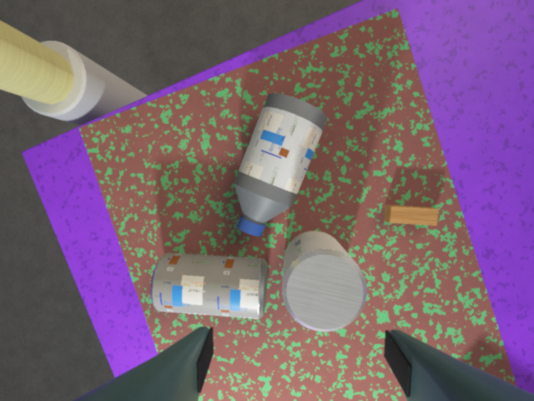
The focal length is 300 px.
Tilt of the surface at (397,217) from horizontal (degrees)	0 deg
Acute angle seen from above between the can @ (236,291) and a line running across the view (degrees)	2 deg
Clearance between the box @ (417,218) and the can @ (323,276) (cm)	6.0 centimeters
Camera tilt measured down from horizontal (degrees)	85 deg
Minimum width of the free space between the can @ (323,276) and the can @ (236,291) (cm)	1.9 centimeters
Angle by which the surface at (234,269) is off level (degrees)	52 deg
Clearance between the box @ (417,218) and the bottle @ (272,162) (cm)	10.4 centimeters
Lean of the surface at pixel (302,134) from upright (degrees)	61 deg
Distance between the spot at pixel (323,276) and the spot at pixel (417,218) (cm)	15.0 centimeters
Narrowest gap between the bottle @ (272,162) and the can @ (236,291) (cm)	2.7 centimeters
